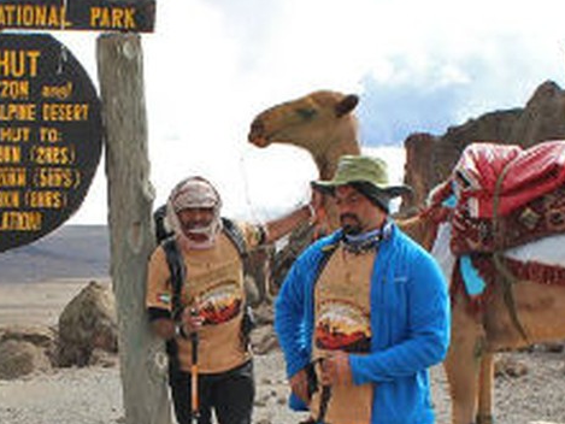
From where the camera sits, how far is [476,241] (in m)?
7.65

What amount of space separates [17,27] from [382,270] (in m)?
2.58

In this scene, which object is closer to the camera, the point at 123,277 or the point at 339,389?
the point at 339,389

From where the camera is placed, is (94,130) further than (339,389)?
Yes

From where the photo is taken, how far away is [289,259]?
863 inches

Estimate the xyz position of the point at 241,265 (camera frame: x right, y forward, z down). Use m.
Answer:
(-0.22, 7.25, 0.28)

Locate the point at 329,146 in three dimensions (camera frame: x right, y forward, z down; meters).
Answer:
(0.26, 7.88, -0.37)

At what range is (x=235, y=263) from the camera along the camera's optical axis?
7252mm

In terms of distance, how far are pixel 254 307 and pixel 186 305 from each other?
15177 millimetres

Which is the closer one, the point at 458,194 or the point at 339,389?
the point at 339,389

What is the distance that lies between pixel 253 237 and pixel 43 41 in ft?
5.03

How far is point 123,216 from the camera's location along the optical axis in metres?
7.35

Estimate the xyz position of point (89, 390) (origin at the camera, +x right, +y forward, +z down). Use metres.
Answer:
(-2.19, 15.64, 2.04)

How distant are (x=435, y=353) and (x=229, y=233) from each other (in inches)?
75.2

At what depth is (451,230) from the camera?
776cm

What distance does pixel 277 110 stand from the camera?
7850mm

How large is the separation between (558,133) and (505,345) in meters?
15.0

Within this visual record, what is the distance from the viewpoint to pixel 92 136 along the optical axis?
24.3ft

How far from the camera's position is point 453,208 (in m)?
7.82

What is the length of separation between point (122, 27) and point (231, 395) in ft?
6.70

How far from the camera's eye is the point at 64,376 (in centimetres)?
1708
